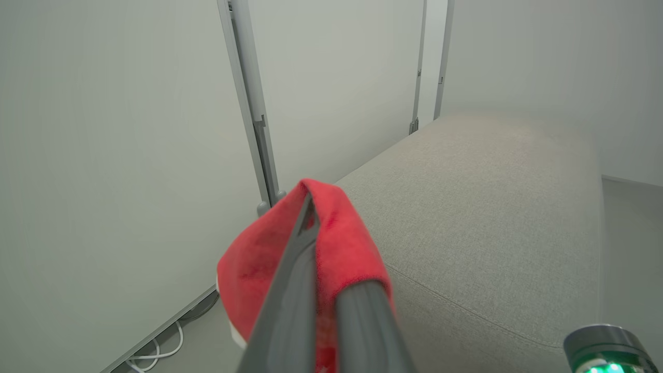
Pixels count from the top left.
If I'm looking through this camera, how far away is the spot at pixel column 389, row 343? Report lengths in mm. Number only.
49
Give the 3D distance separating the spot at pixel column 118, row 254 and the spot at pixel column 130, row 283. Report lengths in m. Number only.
0.083
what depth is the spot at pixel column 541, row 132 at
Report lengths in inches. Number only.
33.9
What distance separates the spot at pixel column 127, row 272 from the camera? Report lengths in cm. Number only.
54.0
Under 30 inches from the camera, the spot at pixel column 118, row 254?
Yes
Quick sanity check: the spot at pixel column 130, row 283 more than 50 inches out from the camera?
No
